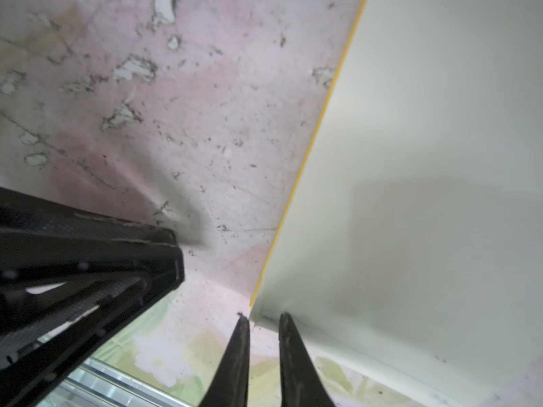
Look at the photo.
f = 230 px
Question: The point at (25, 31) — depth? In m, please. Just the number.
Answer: 0.082

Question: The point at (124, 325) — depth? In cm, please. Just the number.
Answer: 8.0

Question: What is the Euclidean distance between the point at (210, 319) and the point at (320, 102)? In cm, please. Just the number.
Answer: 11.1

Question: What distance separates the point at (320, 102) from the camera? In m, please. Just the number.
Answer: 0.073

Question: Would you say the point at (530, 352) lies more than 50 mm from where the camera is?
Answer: yes

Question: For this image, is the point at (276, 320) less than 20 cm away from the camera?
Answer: yes

